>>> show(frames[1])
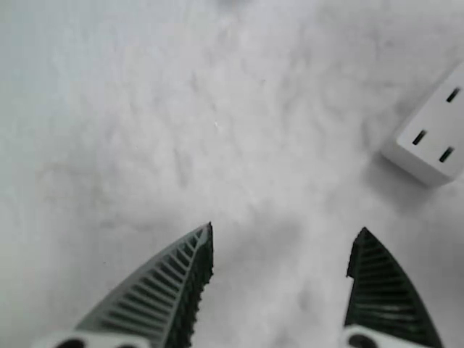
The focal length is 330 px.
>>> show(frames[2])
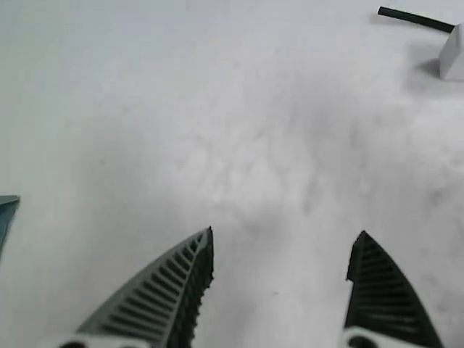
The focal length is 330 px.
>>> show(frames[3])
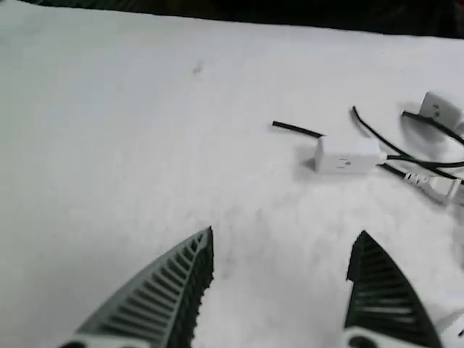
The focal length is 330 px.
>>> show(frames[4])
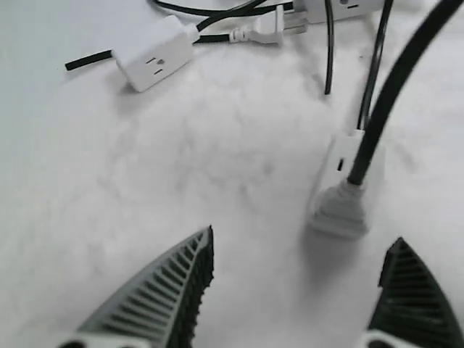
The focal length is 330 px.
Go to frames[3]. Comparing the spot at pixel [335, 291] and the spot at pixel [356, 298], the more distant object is the spot at pixel [335, 291].
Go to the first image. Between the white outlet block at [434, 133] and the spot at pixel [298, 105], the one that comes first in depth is the white outlet block at [434, 133].
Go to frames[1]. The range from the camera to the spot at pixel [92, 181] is 16 centimetres.
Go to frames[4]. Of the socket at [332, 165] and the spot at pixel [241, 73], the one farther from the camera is the spot at pixel [241, 73].
